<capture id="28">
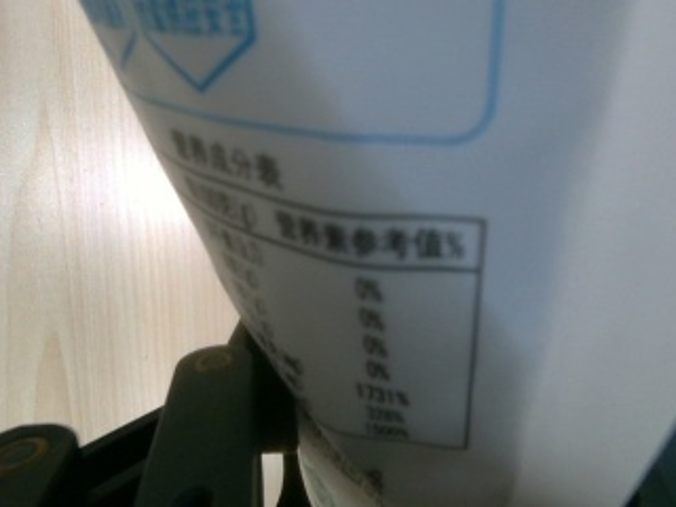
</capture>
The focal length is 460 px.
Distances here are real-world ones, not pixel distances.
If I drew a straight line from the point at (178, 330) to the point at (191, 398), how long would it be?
22.0 cm
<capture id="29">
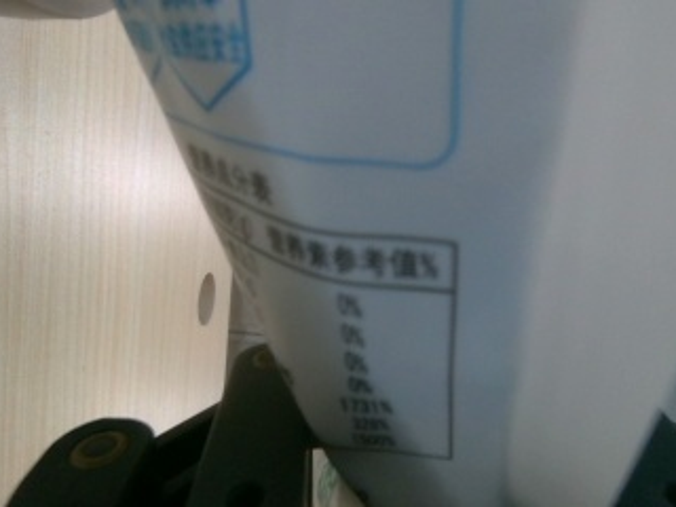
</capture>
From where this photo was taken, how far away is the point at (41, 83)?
18.9 cm
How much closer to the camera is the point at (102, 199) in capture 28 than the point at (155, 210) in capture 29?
9.7 cm
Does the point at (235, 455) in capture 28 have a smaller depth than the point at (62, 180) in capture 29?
yes
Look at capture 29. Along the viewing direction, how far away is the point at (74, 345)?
22.9 cm
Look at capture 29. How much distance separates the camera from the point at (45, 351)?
20.8 cm
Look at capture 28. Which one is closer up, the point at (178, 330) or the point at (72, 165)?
the point at (72, 165)
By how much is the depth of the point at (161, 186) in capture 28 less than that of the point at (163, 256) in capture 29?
6.5 cm
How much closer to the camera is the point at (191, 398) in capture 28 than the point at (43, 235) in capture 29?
12.8 cm
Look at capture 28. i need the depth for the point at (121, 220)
22.3 cm
